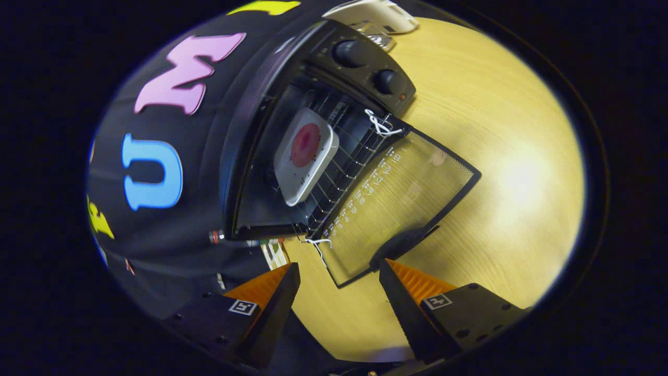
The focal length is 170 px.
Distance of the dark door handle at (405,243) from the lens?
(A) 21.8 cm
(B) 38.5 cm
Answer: (A)
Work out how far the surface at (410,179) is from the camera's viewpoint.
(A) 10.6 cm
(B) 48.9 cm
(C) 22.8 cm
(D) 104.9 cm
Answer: (C)
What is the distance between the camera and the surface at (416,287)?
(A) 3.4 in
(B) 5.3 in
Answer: (A)
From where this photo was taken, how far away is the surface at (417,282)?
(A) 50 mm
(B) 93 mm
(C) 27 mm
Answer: (B)
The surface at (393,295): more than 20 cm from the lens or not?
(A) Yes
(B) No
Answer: (B)
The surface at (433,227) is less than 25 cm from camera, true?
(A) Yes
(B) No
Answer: (A)
